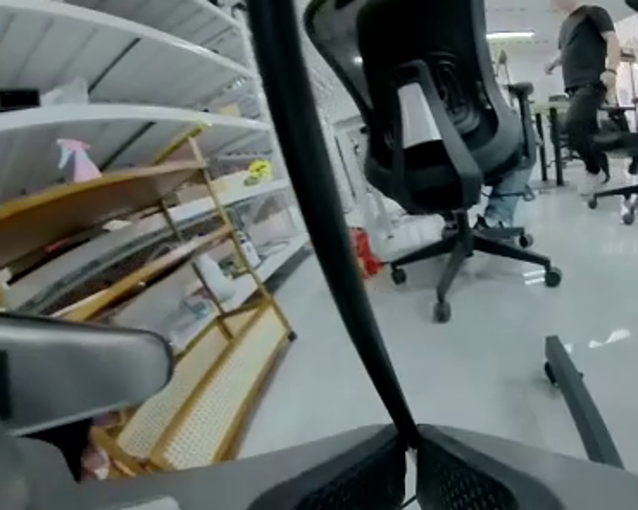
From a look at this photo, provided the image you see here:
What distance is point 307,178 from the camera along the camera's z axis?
55 mm

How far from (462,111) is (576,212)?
3.874ft

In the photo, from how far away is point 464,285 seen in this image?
0.823m

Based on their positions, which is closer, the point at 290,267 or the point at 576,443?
the point at 576,443

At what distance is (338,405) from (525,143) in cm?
95.9

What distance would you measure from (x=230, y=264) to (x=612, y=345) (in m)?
1.752

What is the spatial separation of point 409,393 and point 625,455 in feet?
1.470

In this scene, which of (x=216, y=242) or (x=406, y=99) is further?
(x=216, y=242)

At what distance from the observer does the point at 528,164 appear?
0.638 meters

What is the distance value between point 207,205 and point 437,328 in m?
1.054

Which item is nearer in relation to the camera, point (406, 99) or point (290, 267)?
point (406, 99)

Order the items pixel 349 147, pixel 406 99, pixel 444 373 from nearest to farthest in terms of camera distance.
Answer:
pixel 444 373 → pixel 406 99 → pixel 349 147

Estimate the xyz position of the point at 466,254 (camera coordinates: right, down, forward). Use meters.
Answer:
(0.519, -0.014, 0.830)

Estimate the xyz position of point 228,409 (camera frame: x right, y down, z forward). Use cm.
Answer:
(-24.6, 36.6, 60.3)

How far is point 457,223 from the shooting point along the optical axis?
0.871 m

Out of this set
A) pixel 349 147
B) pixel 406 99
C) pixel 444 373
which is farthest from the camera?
pixel 349 147

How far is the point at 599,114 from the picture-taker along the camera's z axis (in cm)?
95.7

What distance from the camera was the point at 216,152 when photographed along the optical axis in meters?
2.077

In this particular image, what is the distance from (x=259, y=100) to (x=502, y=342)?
2.182m

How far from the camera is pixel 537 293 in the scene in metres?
0.597

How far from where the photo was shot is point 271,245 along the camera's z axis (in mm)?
2026

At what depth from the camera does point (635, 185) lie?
795 millimetres

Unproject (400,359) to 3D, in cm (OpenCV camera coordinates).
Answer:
(20.5, 27.7, 62.9)
